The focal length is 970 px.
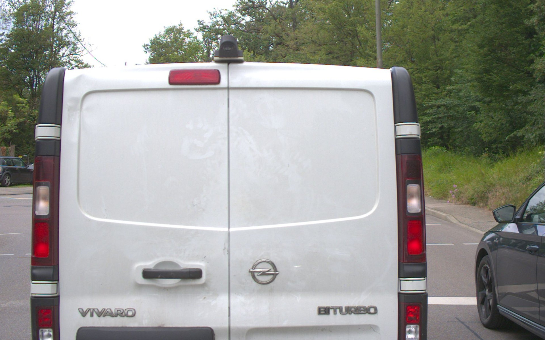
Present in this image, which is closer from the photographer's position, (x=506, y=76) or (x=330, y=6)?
(x=506, y=76)

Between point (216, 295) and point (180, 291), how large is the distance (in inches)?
6.4

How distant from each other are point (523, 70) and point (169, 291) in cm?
3055

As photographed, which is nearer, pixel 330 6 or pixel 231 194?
pixel 231 194

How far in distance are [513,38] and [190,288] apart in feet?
96.2

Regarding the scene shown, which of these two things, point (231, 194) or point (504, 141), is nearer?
point (231, 194)

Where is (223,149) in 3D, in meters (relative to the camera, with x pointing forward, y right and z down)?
(4.33, -0.21, -0.07)

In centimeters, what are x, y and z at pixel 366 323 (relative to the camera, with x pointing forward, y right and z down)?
(430, 42, 69)

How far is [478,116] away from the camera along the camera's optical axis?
1482 inches

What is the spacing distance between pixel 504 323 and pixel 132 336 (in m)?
4.66

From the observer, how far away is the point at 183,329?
4.24 m

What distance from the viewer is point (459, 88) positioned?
38.6 metres

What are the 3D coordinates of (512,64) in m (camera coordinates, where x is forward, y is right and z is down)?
(33.21, 8.27, -3.47)

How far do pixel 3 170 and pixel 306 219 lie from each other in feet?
138

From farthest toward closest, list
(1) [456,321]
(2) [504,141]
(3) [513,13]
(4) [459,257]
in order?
(2) [504,141]
(3) [513,13]
(4) [459,257]
(1) [456,321]

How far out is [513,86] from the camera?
31940 mm

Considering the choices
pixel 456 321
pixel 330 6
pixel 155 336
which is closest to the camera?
pixel 155 336

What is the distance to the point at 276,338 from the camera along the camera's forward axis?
428cm

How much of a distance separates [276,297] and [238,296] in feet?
0.54

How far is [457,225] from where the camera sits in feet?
64.5

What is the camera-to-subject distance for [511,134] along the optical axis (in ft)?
119

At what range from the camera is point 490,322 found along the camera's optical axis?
834 cm

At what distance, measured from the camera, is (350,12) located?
6420cm
